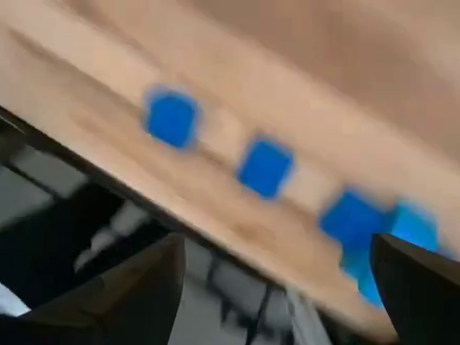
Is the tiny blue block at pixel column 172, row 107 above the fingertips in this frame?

yes

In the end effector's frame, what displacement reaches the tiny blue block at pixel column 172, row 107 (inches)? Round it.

left 3, up 1, forward 6

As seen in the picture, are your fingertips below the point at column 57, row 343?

no

